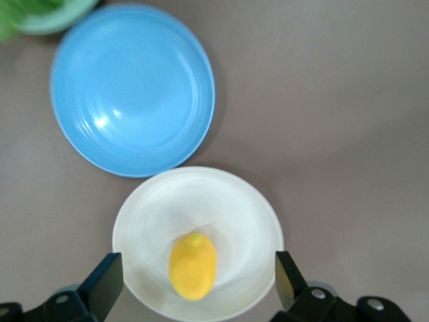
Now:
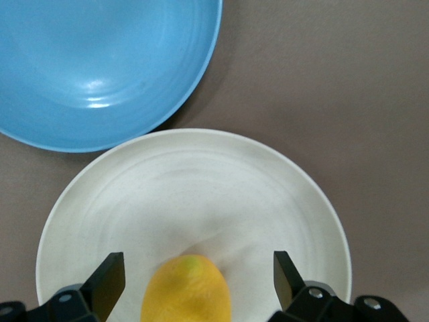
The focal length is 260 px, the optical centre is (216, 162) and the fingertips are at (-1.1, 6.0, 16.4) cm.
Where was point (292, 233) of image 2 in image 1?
[253, 223]
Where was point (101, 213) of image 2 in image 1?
[145, 208]
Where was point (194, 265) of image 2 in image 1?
[197, 238]
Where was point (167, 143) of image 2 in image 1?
[183, 172]
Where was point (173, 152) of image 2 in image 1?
[187, 176]
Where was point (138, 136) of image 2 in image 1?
[168, 170]
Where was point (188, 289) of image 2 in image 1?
[193, 250]
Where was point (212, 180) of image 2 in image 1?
[208, 191]
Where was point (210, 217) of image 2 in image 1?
[207, 212]
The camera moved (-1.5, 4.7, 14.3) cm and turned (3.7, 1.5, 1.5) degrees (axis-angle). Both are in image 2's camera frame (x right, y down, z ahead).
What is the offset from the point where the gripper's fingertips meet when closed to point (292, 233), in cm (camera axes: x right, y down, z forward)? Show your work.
Same point in image 1: (253, 223)
Lens distortion: small
With the camera's turn undone = (253, 223) rotated by (-3.7, -1.5, -1.5) degrees = (248, 240)
Shift in x = 248 - 292 = -44 px
Pixels from centre = 248 - 216 = 32 px
Depth = (focal length * move right - pixels from centre * move ahead) / shift = (260 * (-1.5) - 32 * 14.3) / (-44) = (-390 - 457.6) / (-44) = -847.6 / (-44) = 19.3 cm
Right of the camera = (x - centre x) * depth / focal length = (292 - 216) * 19.3 / 260 = 5.6 cm
Down from the camera = (y - centre y) * depth / focal length = (233 - 162) * 19.3 / 260 = 5.3 cm
Offset = (right, down, depth) - fingertips = (5.6, 5.3, 19.3) - (-1.1, 6.0, 16.4) = (6.7, -0.7, 2.9) cm
Is that point where the fingertips would close? no
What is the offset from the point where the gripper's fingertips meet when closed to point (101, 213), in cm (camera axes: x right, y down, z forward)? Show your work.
Same point in image 1: (145, 208)
Lens distortion: small
With the camera's turn undone = (145, 208) rotated by (-3.7, -1.5, -1.5) degrees = (138, 228)
Shift in x = 138 - 101 = 37 px
Pixels from centre = 138 - 216 = -78 px
Depth = (focal length * move right - pixels from centre * move ahead) / shift = (260 * (-1.5) - (-78) * 14.3) / 37 = (-390 - (-1115.4)) / 37 = 725.4 / 37 = 19.6 cm
Right of the camera = (x - centre x) * depth / focal length = (101 - 216) * 19.6 / 260 = -8.7 cm
Down from the camera = (y - centre y) * depth / focal length = (213 - 162) * 19.6 / 260 = 3.8 cm
Offset = (right, down, depth) - fingertips = (-8.7, 3.8, 19.6) - (-1.1, 6.0, 16.4) = (-7.6, -2.2, 3.2) cm
Is that point where the fingertips would close? no
